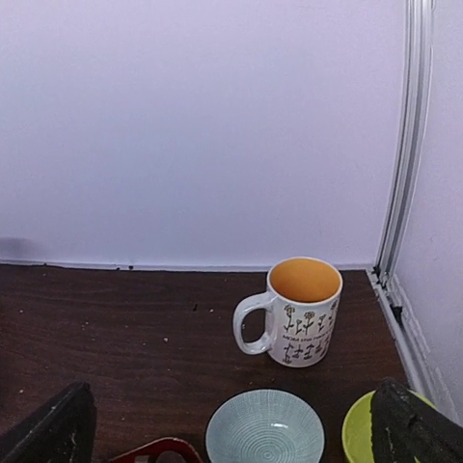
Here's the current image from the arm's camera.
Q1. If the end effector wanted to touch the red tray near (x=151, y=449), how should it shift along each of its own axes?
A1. 0.079 m to the left / 0.234 m down / 0.104 m forward.

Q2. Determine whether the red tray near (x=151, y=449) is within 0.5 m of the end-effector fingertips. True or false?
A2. True.

